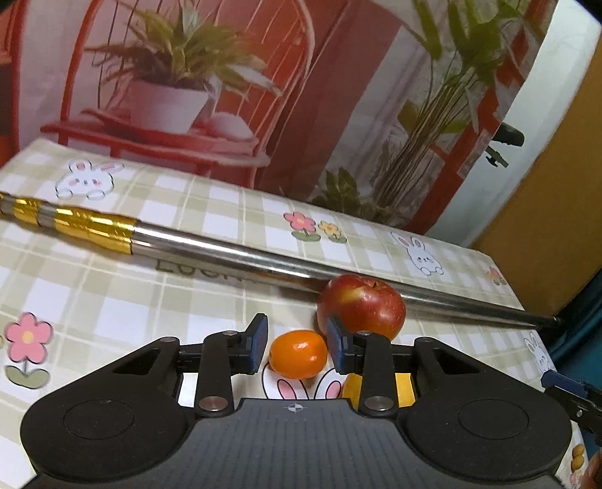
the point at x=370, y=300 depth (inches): 7.7
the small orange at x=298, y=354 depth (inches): 6.8
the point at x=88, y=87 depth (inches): 12.4
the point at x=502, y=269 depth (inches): 21.8
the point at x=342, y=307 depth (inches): 7.8
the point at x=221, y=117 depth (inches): 17.2
